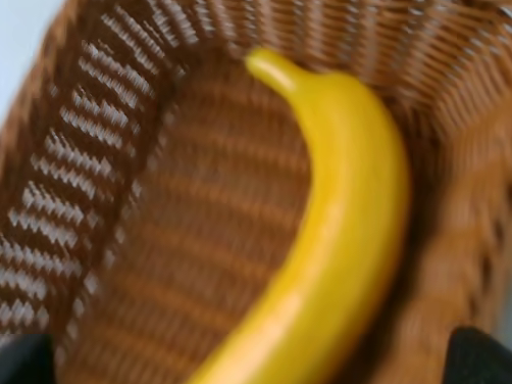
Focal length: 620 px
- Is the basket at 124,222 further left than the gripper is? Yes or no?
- Yes
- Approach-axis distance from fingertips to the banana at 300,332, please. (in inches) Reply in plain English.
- In the pointing direction, the distance still to close between the jaws and the banana at 300,332 is 3.4 inches.
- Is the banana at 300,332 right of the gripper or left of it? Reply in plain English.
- Relative to my fingers, the banana at 300,332 is on my right.
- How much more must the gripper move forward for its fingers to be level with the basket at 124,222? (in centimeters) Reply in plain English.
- The approach depth from the fingertips to the basket at 124,222 is about 17.8 centimeters.
